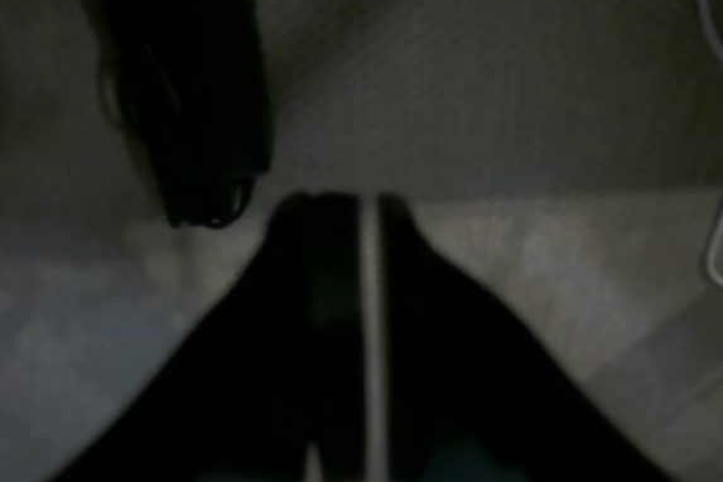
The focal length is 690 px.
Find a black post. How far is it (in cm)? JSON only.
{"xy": [188, 71], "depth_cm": 56.9}
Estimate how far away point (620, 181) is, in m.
0.735
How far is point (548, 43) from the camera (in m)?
0.624
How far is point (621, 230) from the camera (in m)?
0.783
